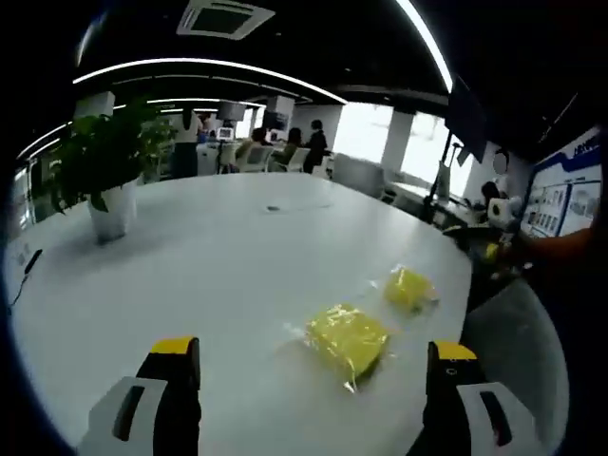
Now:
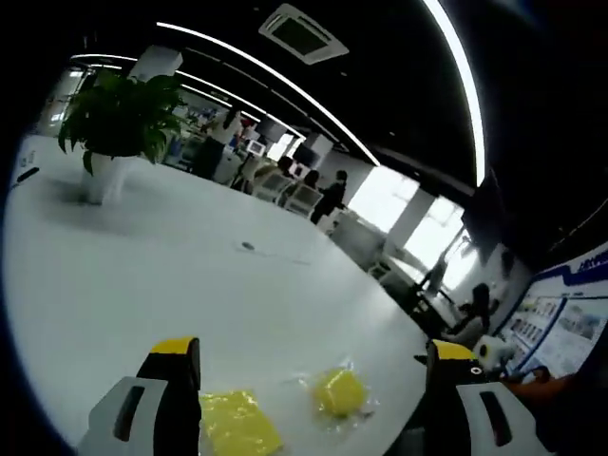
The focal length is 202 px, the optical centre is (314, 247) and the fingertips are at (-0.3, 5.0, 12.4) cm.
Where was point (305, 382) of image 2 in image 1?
[378, 286]
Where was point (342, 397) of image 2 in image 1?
[412, 291]
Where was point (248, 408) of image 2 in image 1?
[351, 314]
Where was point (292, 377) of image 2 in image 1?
[363, 289]
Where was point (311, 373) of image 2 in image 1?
[378, 280]
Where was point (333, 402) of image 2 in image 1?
[407, 293]
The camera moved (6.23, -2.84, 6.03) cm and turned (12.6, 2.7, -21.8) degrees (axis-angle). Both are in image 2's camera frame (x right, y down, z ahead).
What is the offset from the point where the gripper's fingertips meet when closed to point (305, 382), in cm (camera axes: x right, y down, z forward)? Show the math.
In image 1: (378, 286)
Lens distortion: too large to triangulate
Depth by eye: about 27.1 cm
Right of the camera: about -1.4 cm
Down from the camera: about 21.6 cm
From the fingertips = (right, down, depth) - fingertips = (-1.4, 21.6, 27.1) - (-0.3, 5.0, 12.4) = (-1.1, 16.6, 14.7) cm
If I closed now, would that point be between the fingertips? no
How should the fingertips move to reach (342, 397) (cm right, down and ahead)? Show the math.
In image 1: (412, 291)
Lens distortion: too large to triangulate
Depth by eye: about 23.5 cm
Right of the camera: about 4.1 cm
Down from the camera: about 22.1 cm
From the fingertips = (right, down, depth) - fingertips = (4.1, 22.1, 23.5) - (-0.3, 5.0, 12.4) = (4.4, 17.1, 11.1) cm
If I closed now, would that point be between the fingertips? no
